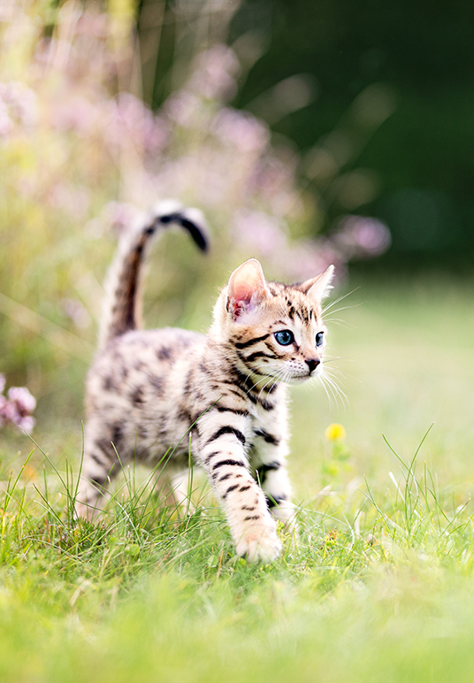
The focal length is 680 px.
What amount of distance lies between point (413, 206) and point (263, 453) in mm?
7393

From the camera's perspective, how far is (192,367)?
1963mm

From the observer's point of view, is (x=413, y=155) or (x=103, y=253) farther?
(x=413, y=155)

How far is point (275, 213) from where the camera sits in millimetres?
4094

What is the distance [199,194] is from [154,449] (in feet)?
6.75

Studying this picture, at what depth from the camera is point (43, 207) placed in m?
2.89

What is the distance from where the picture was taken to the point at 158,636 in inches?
44.4

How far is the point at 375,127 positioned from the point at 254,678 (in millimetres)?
8451

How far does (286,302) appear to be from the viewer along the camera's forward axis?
1.83 metres

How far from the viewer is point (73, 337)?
2910 mm

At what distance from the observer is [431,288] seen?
7.66m

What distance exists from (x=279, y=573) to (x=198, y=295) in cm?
232

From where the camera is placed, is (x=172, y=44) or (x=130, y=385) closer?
(x=130, y=385)

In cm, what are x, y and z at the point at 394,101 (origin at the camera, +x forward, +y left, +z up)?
(866, -201, 305)

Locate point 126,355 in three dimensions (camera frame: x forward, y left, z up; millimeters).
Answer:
(2250, 364, -45)

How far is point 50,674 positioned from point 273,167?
3620 millimetres

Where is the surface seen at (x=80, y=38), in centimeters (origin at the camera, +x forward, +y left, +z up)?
(333, 76, 148)

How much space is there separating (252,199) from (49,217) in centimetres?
151

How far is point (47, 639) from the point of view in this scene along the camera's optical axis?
1.13 m

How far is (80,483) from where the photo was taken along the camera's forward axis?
2.16m

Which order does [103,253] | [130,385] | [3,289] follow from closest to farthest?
[130,385]
[3,289]
[103,253]

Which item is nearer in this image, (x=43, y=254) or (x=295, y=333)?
(x=295, y=333)

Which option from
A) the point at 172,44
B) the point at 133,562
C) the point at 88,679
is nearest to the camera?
the point at 88,679
